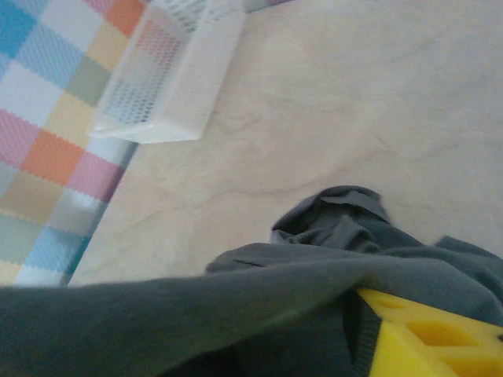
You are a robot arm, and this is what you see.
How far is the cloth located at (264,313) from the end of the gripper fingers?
15 mm
